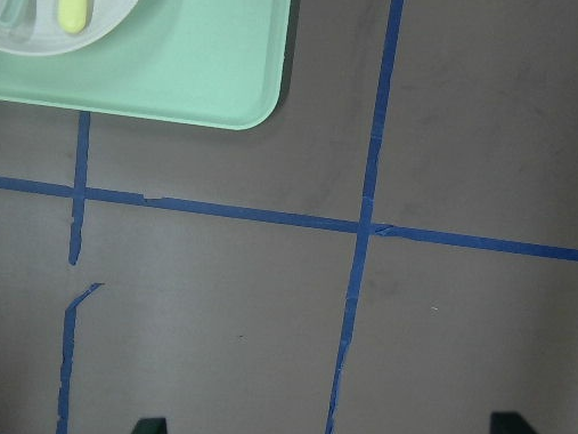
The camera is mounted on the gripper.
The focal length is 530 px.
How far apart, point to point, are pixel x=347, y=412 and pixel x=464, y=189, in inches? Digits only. 9
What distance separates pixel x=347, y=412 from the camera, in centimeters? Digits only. 47
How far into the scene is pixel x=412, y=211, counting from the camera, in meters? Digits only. 0.45
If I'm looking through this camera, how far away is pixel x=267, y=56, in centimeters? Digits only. 43
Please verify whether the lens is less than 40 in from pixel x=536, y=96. yes
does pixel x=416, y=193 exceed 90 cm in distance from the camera no
